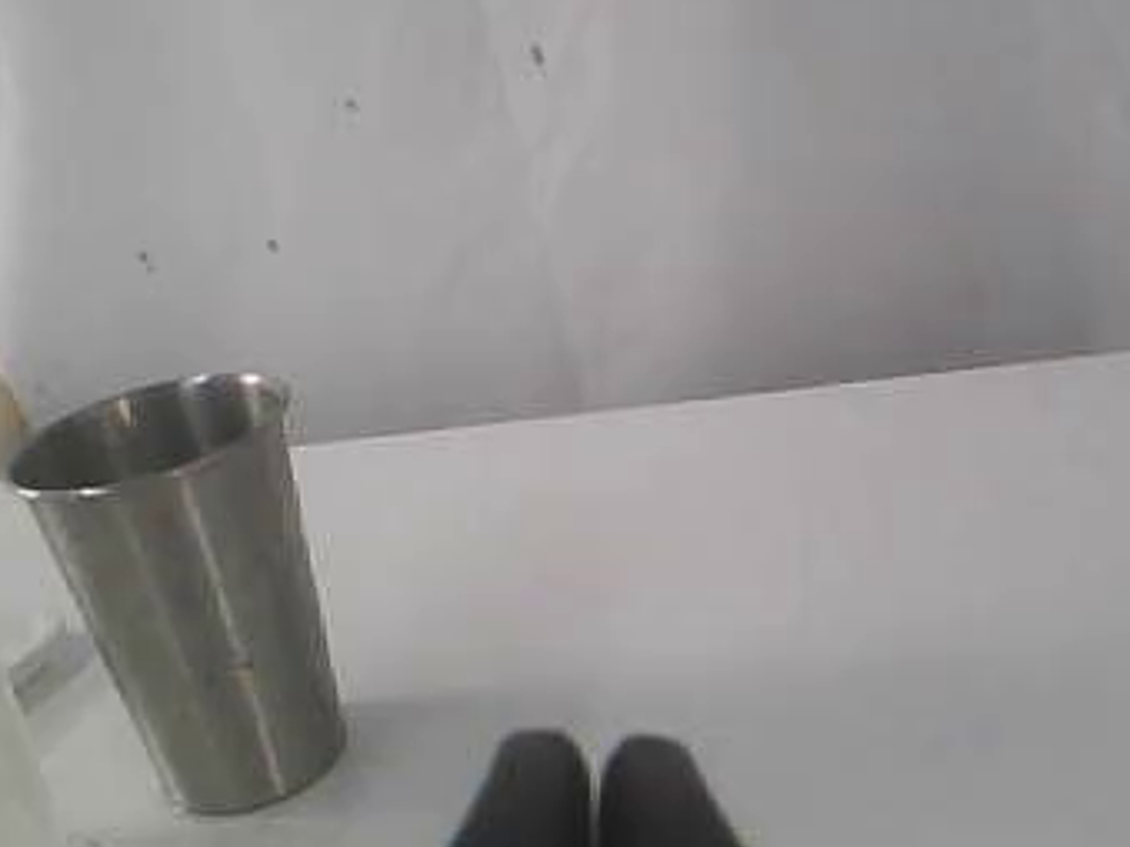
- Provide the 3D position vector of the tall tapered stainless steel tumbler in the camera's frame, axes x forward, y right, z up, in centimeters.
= [46.2, -11.5, -1.1]
